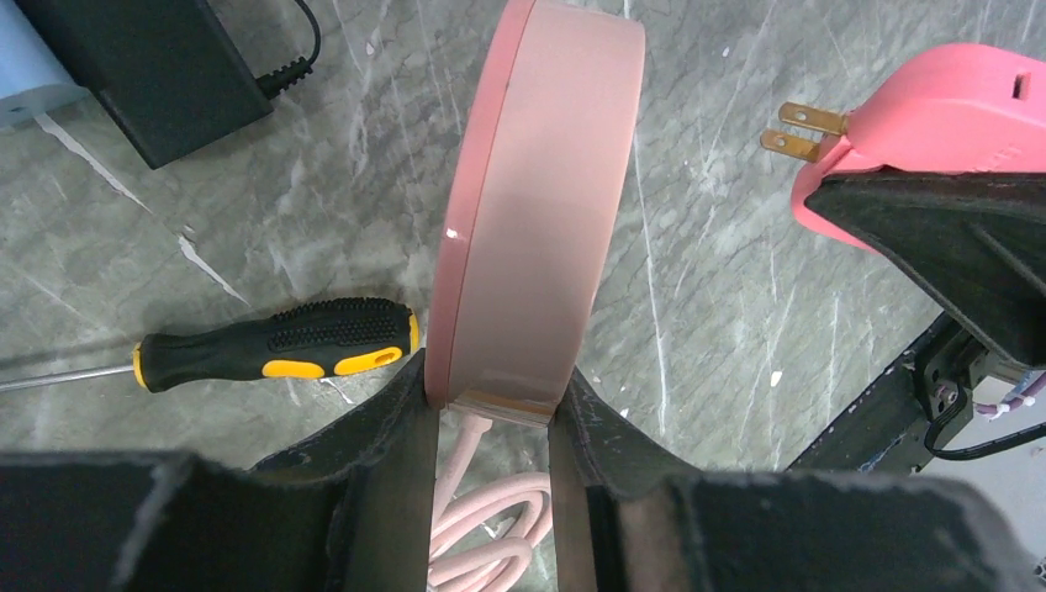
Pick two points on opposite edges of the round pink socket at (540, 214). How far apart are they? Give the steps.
Real span: about 2.7 cm
Edges: (450, 193), (611, 231)
Span in the image = sqrt((611 - 450)^2 + (231 - 193)^2) = 165 px
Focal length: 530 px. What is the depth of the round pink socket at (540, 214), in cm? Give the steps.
Distance = focal length * real span / span in the image = 530 * 2.7 / 165 = 8.7 cm
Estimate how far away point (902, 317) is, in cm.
34.3
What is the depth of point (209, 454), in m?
0.187
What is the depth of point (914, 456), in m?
0.399
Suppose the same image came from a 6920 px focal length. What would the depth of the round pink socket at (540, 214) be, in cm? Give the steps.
Distance = focal length * real span / span in the image = 6920 * 2.7 / 165 = 113.2 cm
